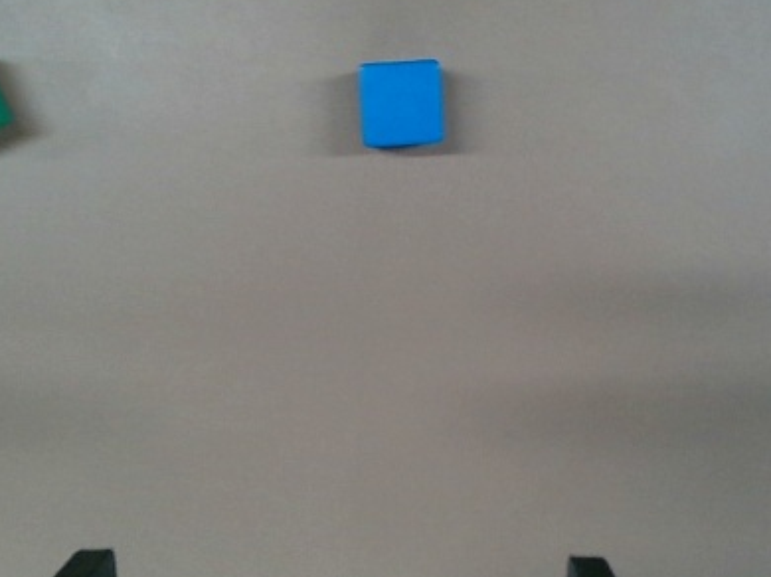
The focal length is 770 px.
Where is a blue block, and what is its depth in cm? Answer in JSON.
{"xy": [402, 91], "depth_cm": 46.0}
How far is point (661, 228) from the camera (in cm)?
52.6
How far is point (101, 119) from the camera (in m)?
0.509
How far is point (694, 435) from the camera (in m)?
0.558
